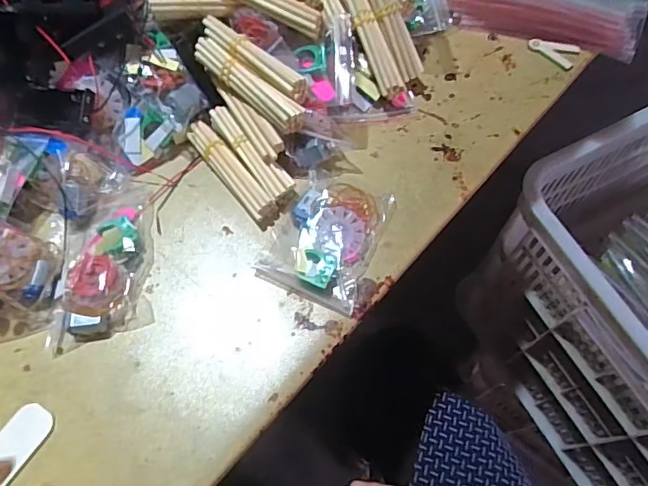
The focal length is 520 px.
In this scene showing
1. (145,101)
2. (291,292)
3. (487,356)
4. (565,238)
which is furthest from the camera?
(487,356)

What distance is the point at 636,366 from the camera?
481mm

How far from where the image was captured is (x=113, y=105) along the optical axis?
1.369ft

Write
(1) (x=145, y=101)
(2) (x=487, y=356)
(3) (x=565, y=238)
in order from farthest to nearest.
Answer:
1. (2) (x=487, y=356)
2. (3) (x=565, y=238)
3. (1) (x=145, y=101)

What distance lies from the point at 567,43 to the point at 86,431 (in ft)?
1.671

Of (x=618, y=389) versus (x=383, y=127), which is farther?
(x=618, y=389)

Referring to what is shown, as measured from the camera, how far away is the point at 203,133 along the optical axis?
0.424 meters

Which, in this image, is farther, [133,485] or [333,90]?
[333,90]

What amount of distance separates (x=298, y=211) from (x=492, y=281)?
0.392m

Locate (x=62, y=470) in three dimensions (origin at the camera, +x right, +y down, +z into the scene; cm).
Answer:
(-16.6, 14.4, 32.8)

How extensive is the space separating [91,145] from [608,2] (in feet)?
1.508

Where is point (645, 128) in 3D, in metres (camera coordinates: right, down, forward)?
(0.366, -0.130, 0.584)

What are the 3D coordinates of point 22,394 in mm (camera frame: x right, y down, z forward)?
(-203, 102, 348)

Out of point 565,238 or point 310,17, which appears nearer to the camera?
point 310,17

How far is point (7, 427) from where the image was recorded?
1.109ft

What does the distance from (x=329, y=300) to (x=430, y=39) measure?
280 mm

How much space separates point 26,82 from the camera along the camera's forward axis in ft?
1.252

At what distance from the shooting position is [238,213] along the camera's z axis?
40.6cm

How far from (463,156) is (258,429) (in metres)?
0.267

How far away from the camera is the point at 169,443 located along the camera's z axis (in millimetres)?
331

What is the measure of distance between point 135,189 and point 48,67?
4.63 inches

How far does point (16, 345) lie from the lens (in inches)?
14.30

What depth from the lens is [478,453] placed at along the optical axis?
502mm
